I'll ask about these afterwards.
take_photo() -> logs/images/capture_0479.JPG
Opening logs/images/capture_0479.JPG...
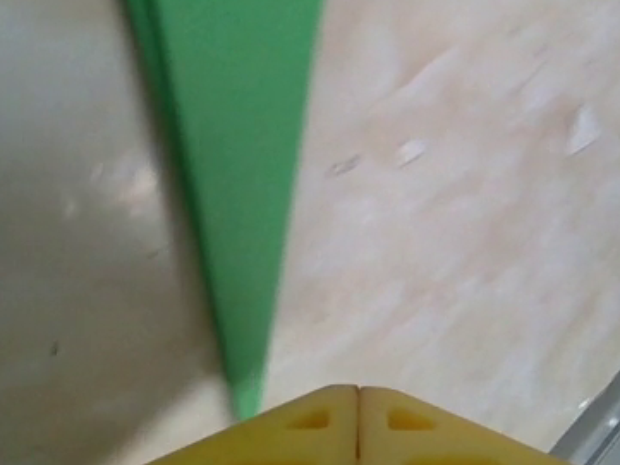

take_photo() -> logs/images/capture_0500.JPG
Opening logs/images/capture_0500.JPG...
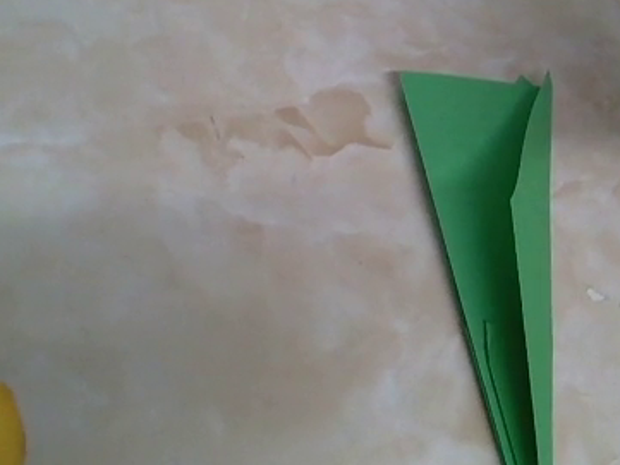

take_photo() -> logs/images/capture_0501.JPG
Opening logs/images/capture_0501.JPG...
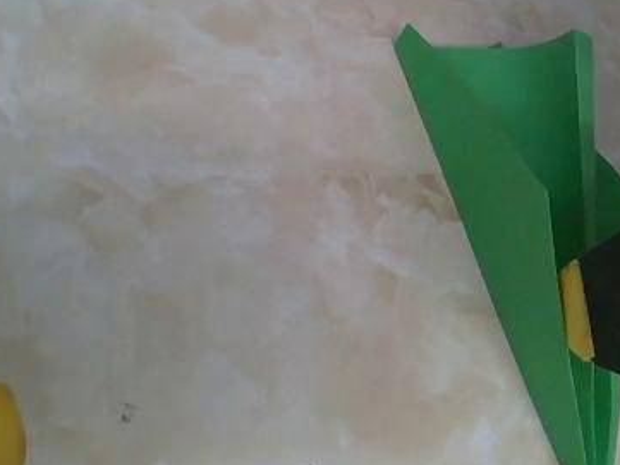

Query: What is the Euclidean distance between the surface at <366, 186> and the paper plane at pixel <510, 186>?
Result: 5.4 centimetres
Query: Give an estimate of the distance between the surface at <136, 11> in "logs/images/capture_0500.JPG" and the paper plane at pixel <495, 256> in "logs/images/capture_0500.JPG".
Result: 15.4 centimetres
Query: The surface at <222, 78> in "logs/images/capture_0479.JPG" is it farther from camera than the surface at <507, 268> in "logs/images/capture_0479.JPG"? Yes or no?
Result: No
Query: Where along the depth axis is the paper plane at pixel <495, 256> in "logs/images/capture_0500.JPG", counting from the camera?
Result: 25.0 centimetres
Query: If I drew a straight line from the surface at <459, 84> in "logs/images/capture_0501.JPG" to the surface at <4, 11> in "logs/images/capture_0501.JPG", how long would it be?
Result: 16.7 centimetres
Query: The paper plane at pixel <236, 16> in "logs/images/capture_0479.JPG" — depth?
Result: 8.8 centimetres
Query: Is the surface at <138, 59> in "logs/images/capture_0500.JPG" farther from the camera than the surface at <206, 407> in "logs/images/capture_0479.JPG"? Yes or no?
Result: Yes
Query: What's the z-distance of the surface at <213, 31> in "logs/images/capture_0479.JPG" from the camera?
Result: 8.6 centimetres
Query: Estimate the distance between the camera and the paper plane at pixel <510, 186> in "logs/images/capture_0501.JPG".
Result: 24.5 centimetres
